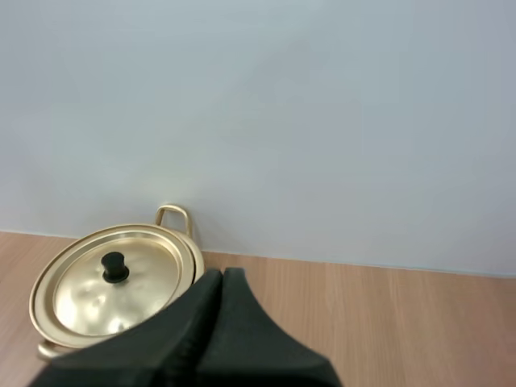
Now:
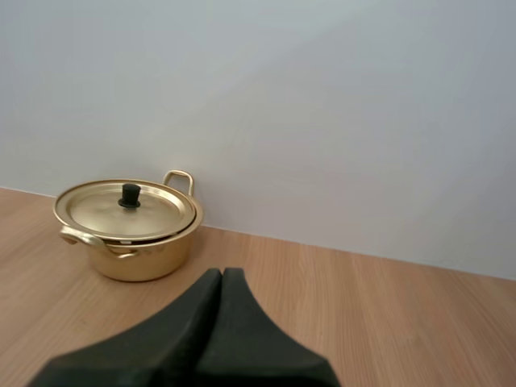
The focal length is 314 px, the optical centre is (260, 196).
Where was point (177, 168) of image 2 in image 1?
[168, 202]
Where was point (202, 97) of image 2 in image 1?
[171, 122]
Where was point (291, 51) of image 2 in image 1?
[275, 46]
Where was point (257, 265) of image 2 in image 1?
[276, 305]
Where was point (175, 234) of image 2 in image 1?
hidden
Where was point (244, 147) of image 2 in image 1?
[239, 171]
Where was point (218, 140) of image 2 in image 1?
[204, 167]
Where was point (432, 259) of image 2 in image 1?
[491, 264]
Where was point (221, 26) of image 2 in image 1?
[167, 26]
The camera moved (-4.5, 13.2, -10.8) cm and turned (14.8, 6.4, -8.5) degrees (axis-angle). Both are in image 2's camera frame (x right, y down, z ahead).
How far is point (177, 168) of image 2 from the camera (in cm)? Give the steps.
In image 1: (168, 202)
Lens distortion: small
Corrected for the turn = (168, 202) rotated by (-14.8, -6.4, 8.5) degrees = (118, 269)
Parallax in y = 269 − 168 = 101 px
Pixels from centre = 269 − 196 = 73 px
Depth = (focal length × move down − pixels from centre × move ahead) ÷ parallax = (314 × 13.2 − 73 × (-10.8)) ÷ 101 = (4144.8 − (-788.4)) ÷ 101 = 4933.2 ÷ 101 = 48.8 cm
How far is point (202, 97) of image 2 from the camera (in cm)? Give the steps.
In image 1: (171, 122)
Lens distortion: small
Corrected for the turn = (171, 122) rotated by (-14.8, -6.4, 8.5) degrees = (141, 188)
Parallax in y = 188 − 97 = 91 px
Pixels from centre = 188 − 196 = -8 px
Depth = (focal length × move down − pixels from centre × move ahead) ÷ parallax = (314 × 13.2 − (-8) × (-10.8)) ÷ 91 = (4144.8 − 86.4) ÷ 91 = 4058.4 ÷ 91 = 44.6 cm
